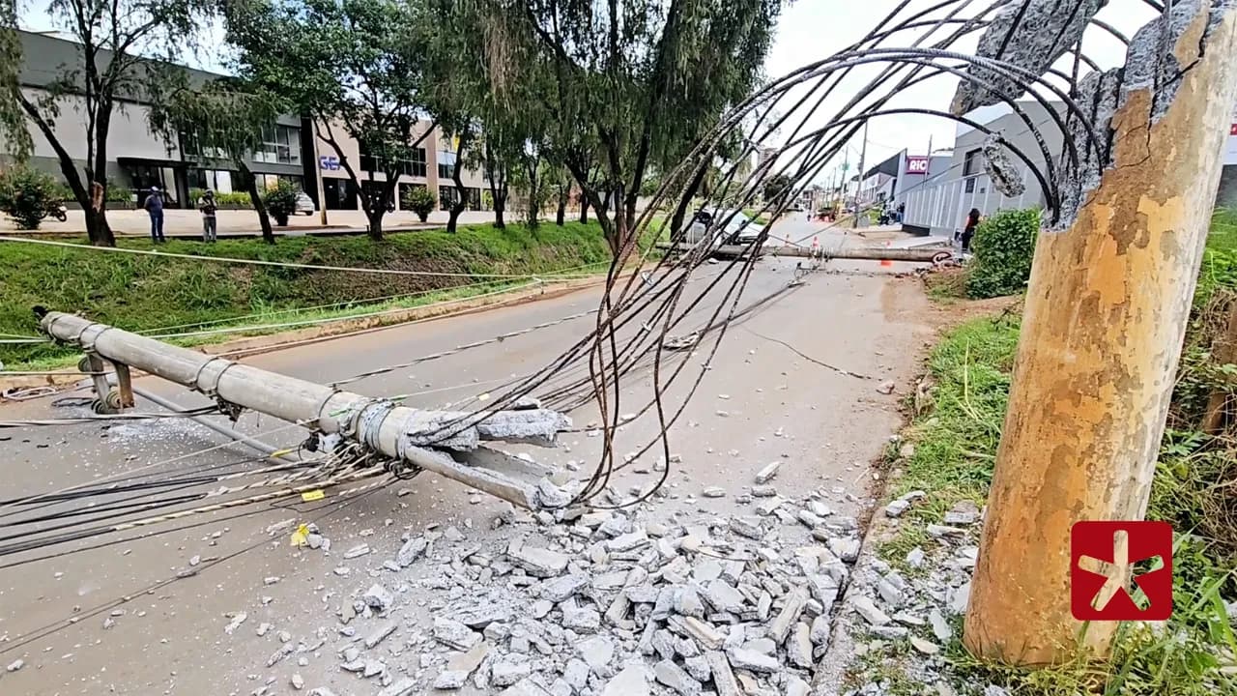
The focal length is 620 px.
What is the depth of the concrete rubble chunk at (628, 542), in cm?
316.5
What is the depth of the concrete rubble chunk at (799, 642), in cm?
237.7
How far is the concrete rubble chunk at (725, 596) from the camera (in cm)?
260.0
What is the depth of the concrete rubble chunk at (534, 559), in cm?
300.8
